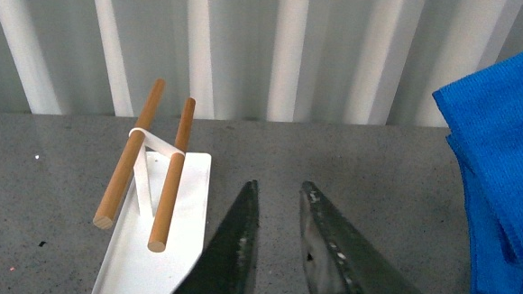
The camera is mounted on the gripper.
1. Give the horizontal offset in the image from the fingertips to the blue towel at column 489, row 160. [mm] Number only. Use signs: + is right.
172
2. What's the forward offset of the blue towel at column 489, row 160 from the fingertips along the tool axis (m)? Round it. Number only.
0.13
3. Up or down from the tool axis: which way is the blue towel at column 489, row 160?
down
